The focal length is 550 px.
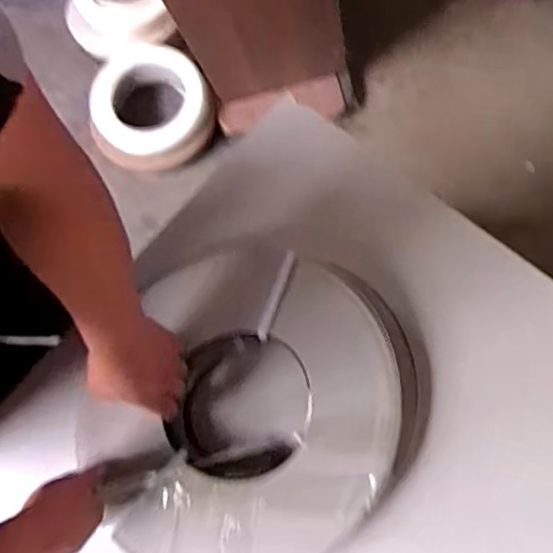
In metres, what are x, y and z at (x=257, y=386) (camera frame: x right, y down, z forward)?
(-0.016, 0.135, 0.776)

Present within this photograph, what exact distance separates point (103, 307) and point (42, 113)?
0.258m

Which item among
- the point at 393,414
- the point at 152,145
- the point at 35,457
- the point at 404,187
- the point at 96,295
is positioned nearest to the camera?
the point at 96,295

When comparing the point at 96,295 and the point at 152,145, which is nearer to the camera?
the point at 96,295

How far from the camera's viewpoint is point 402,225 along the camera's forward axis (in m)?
0.821

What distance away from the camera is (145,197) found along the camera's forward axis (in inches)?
63.35

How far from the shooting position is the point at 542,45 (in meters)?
1.464

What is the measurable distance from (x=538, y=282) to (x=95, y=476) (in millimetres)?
629

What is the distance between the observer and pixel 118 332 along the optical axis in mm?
647

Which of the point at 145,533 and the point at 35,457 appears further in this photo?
the point at 35,457

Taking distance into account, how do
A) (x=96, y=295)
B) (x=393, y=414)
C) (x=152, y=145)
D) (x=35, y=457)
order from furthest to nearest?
(x=152, y=145) → (x=35, y=457) → (x=393, y=414) → (x=96, y=295)

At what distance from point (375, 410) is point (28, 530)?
0.380m

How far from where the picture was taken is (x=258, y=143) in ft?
2.966

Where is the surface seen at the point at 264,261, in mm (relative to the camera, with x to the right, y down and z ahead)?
(-13, -27, 824)

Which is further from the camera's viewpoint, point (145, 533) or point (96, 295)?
point (145, 533)

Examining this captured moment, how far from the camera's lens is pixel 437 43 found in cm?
154.7

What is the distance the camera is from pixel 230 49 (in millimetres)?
1286

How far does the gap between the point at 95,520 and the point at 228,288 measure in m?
0.293

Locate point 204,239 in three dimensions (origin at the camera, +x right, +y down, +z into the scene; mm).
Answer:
(-101, -61, 862)

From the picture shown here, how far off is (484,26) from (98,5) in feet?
3.715

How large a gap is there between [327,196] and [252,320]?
21.8cm

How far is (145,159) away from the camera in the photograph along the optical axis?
1498mm

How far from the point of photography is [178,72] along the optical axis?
4.956 feet
